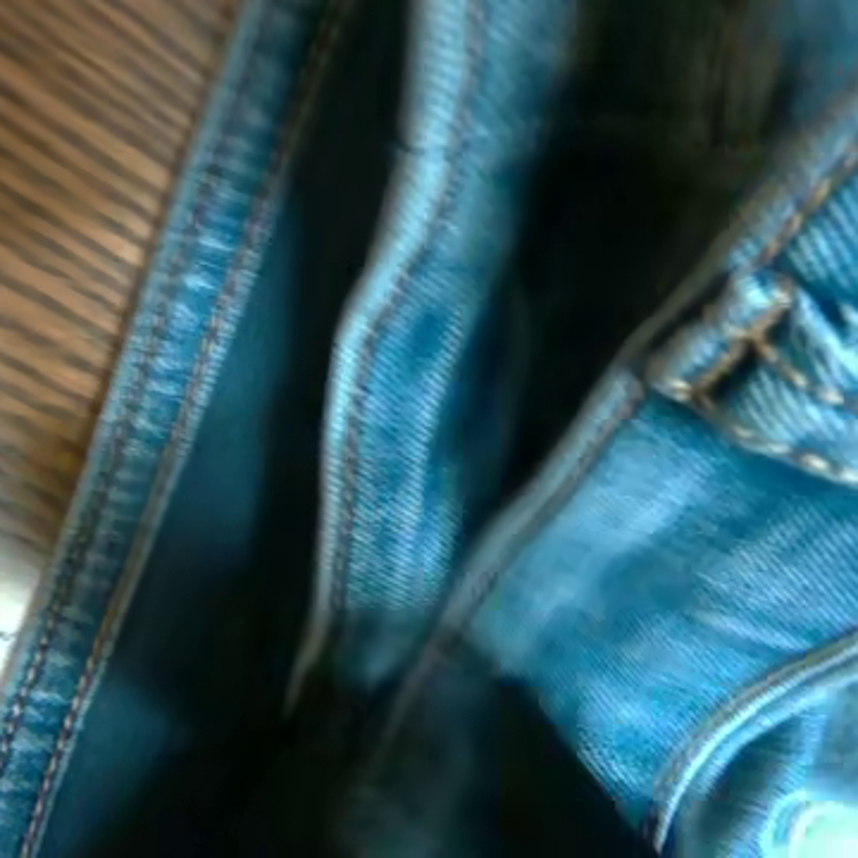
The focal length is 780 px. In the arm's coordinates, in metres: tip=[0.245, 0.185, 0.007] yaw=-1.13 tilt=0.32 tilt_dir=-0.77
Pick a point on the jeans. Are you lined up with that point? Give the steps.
Jeans: pixel (623, 537)
Where the gripper would land: (419, 704)
Offset right in the picture ≈ 0.023 m
Offset up in the picture ≈ 0.022 m
Picture right, in the arm's axes = (cos(yaw), sin(yaw)) = (cos(-1.13), sin(-1.13)) = (0.427, -0.904)
Picture up, in the arm's axes = (-sin(yaw), cos(yaw)) = (0.904, 0.427)
Move = offset right × picture right + offset up × picture up = 0.023 × (0.427, -0.904) + 0.022 × (0.904, 0.427) = (0.030, -0.011) m
Goal = tip + move = (0.245, 0.185) + (0.030, -0.011) = (0.275, 0.174) m
Distance to move = √(0.030² + (-0.011)²) = 0.032 m
Lined up (within 0.02 m)? 0.032 ≥ 0.02, so no
